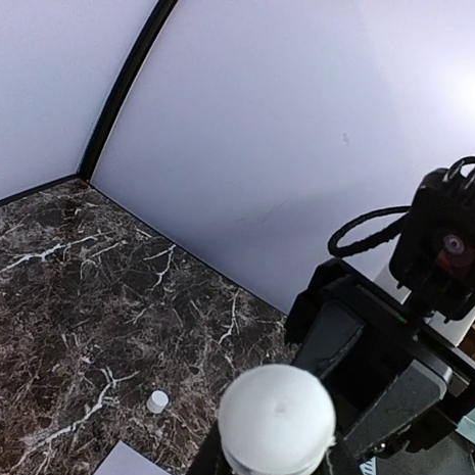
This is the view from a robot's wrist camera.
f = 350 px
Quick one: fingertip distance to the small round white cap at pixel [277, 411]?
about 4.2 cm
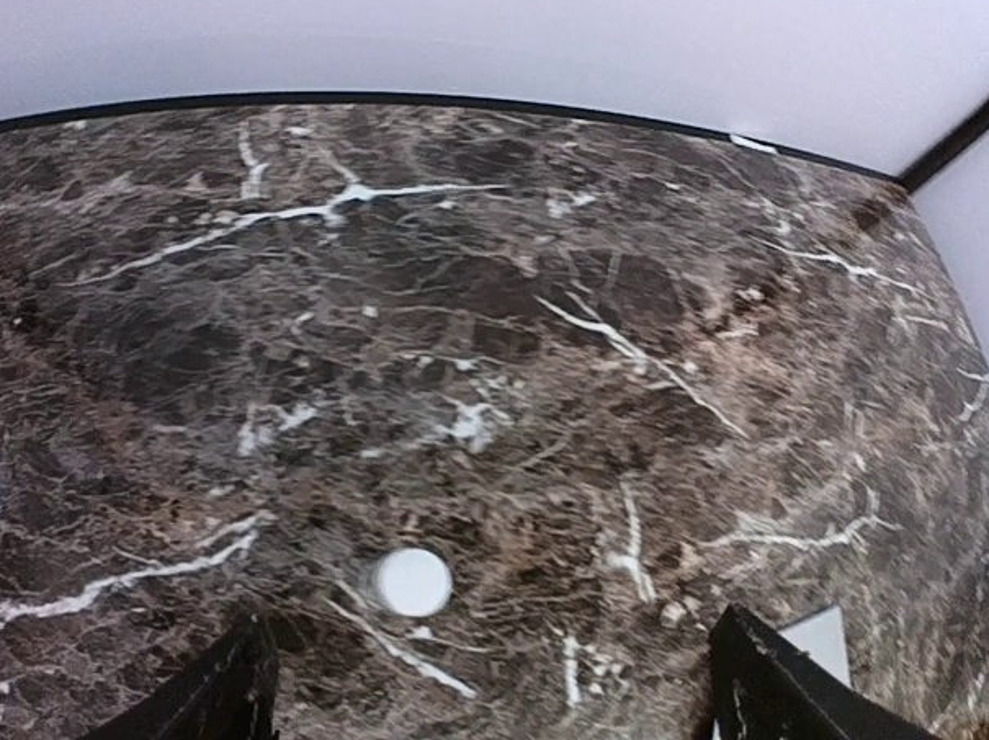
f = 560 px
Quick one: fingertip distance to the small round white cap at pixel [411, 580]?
about 8.9 cm
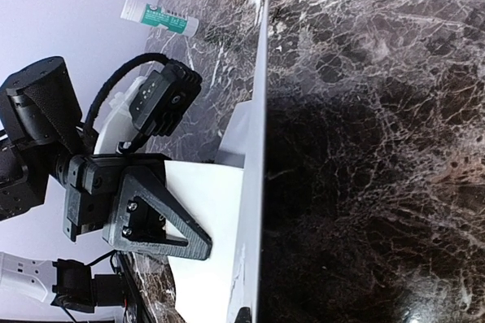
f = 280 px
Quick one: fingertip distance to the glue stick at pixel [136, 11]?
about 30.0 cm
